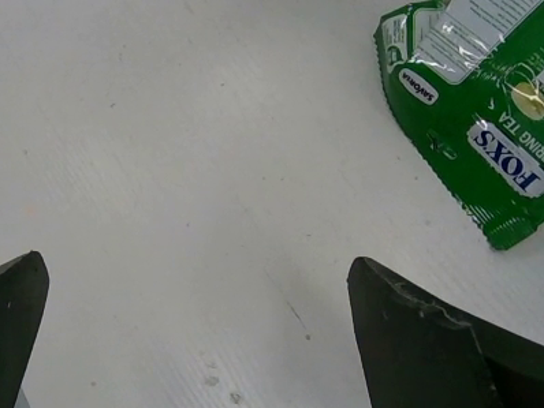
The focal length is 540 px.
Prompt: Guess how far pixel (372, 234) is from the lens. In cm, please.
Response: The camera is 28.0 cm from pixel (372, 234).

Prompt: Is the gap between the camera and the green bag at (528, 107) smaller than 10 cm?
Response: no

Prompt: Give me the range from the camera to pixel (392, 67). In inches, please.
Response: I'd say 10.8 in.

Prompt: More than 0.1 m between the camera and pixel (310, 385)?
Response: yes

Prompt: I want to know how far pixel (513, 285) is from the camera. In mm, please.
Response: It's 261 mm away.

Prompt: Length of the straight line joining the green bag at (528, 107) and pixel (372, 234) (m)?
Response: Approximately 0.091 m.

